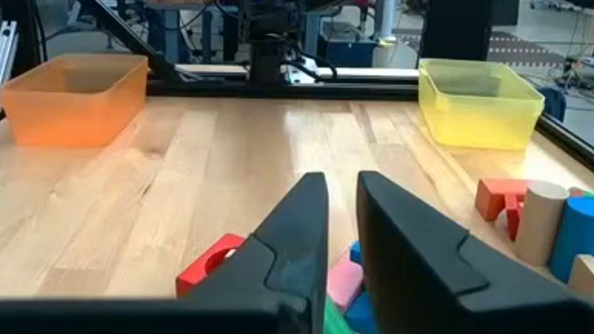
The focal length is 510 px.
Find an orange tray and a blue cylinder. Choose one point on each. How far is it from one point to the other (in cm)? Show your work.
Orange tray: pixel (74, 100), depth ≈ 55.1 cm
Blue cylinder: pixel (583, 230), depth ≈ 35.8 cm
Offset in the image plane ≈ 45.5 cm
Depth offset = 55.1 − 35.8 = 19.3 cm
Straight-line distance = √(offset in the image plane² + depth offset²) = √(45.5² + 19.3²) = 49.4 cm
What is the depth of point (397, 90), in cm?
77.5
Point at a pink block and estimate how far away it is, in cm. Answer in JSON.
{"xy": [347, 271], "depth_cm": 36.2}
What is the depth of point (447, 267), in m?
0.07
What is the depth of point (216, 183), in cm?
50.6
